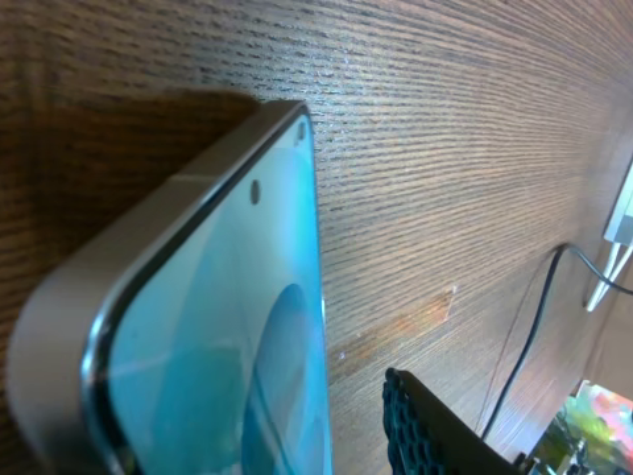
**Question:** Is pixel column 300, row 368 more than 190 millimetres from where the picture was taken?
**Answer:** No

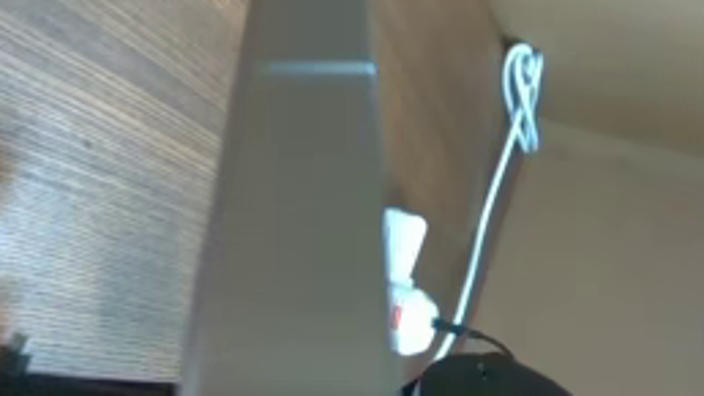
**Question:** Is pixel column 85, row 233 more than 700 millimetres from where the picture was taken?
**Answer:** No

